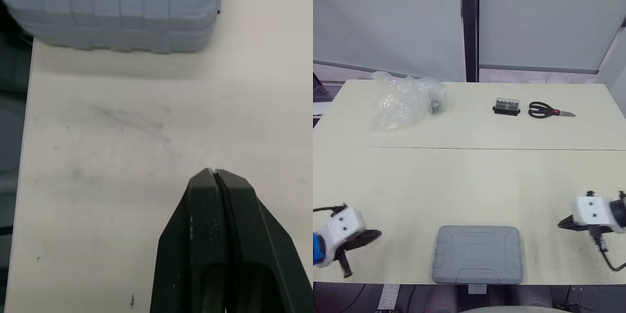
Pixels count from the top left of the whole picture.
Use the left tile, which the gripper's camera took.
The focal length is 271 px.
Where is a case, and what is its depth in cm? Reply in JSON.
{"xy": [109, 15], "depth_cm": 14.4}
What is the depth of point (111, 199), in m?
0.166
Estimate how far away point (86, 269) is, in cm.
16.0
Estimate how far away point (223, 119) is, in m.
0.175
